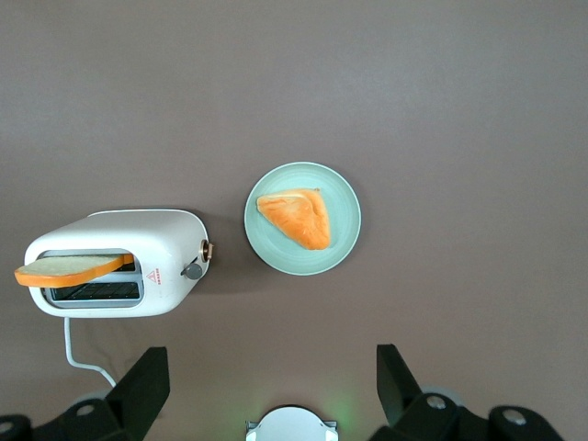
closest between the spot at <530, 262> and the toaster button seen at <192, 270>:
the toaster button seen at <192, 270>
farther from viewpoint the small brass-coloured knob seen at <209, 250> vs the spot at <209, 397>:
the spot at <209, 397>
the spot at <449, 151> camera distance:
59.8 cm
sensor-to-spot at <78, 265> distance:
45.2 cm
direct distance the small brass-coloured knob seen at <209, 250>–the spot at <449, 151>:
44.2 cm
the spot at <332, 401> camera depth:
71.3 cm
